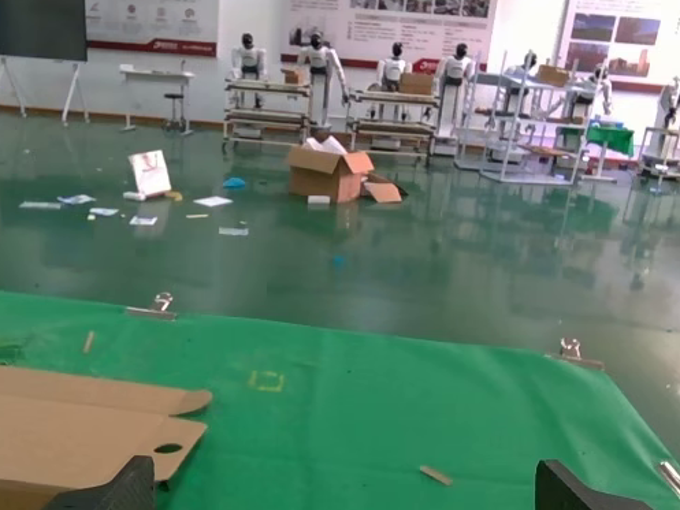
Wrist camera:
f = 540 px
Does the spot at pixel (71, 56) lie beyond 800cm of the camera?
No.
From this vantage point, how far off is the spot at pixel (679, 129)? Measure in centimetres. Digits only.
441.7
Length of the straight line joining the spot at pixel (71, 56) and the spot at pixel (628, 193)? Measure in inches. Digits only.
207.7
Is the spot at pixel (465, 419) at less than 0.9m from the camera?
Yes.
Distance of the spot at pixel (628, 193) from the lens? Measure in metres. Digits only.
4.279
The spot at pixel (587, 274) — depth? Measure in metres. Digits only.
2.792
